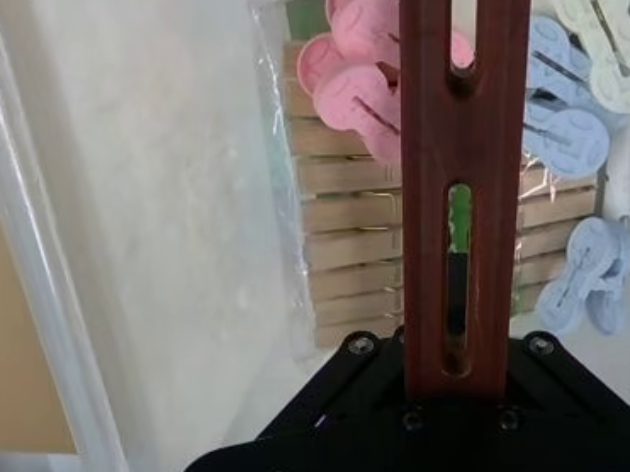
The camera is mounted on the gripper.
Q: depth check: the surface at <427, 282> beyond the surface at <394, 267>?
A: No
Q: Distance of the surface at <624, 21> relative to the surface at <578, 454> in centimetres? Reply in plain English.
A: Around 15.2 centimetres, point to point.
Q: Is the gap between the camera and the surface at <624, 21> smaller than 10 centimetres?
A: No
